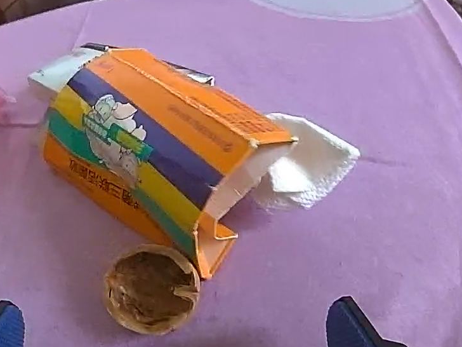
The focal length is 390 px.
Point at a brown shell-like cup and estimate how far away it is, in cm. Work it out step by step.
Pixel: (154, 290)
Endpoints: (138, 333), (164, 246)
Span in the image = √((164 − 138)² + (333 − 246)²) = 91 px
True span ≈ 3.1 cm
Depth = focal length × true span ÷ span in the image = 390 × 3.1 ÷ 91 = 13.3 cm
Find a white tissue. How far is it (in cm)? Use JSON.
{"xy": [308, 171], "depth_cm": 12.9}
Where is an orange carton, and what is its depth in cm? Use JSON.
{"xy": [157, 163], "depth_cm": 12.0}
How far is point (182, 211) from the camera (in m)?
0.11
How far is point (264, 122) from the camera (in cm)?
11.8
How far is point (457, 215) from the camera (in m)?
0.13
